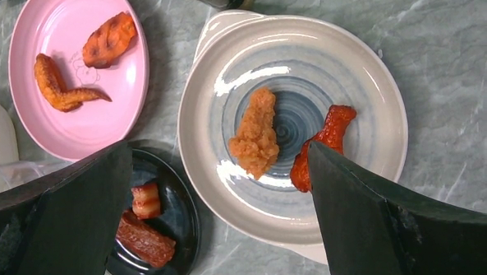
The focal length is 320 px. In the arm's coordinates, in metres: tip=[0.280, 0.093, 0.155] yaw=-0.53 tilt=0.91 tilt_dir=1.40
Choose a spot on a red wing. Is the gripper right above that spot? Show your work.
Red wing: at (333, 128)
Going straight down, the gripper lands at: (292, 123)
Error right in the picture ≈ 0.036 m
Error up in the picture ≈ -0.002 m
Picture right, in the arm's axes = (cos(yaw), sin(yaw)) = (cos(-0.53), sin(-0.53)) = (0.863, -0.506)
Picture up, in the arm's axes = (-sin(yaw), cos(yaw)) = (0.506, 0.863)
Move = error right * picture right + error up * picture up = 0.036 * (0.863, -0.506) + (-0.002) * (0.506, 0.863) = (0.030, -0.020) m
Goal = tip + move = (0.280, 0.093) + (0.030, -0.020) = (0.310, 0.073) m
Distance to move = sqrt(0.030^2 + (-0.020)^2) = 0.036 m
Lined up (within 0.02 m)? 0.036 >= 0.02, so no
